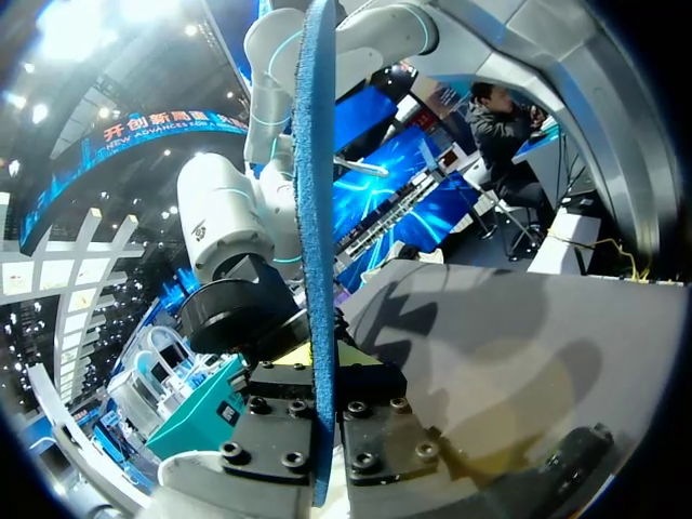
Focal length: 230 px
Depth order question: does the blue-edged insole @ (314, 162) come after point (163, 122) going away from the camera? No
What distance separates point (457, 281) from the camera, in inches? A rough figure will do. 15 inches
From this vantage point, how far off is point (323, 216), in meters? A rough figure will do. 0.06 meters
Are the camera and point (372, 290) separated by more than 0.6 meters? Yes
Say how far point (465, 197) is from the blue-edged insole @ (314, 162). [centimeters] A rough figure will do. 267 centimeters
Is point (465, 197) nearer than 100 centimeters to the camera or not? No
